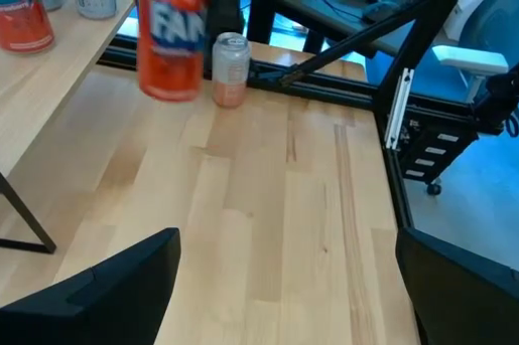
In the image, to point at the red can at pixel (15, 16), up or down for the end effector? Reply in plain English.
Up, in the camera frame.

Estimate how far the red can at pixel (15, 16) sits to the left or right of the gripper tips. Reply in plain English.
0.287 metres to the left to line up with the red can at pixel (15, 16).

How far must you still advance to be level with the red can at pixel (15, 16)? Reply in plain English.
Around 0.318 metres to go.

